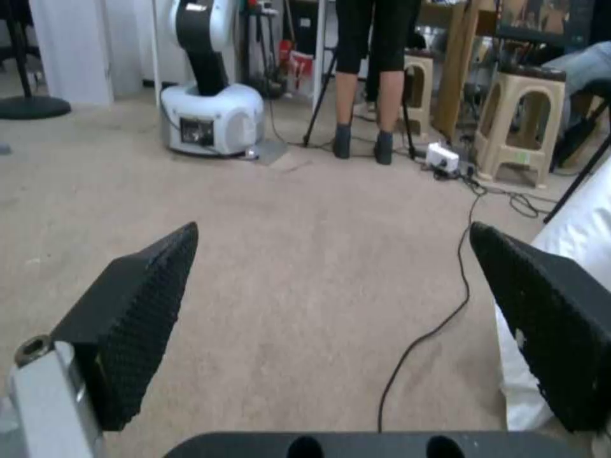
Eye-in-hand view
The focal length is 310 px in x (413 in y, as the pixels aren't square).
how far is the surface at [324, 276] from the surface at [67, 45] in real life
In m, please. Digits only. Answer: 1.95
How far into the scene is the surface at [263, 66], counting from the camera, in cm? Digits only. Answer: 260
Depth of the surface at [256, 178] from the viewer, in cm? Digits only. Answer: 141
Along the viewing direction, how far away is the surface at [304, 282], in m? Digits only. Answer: 0.90
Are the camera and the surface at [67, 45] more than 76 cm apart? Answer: yep
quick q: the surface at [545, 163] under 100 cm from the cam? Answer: nope
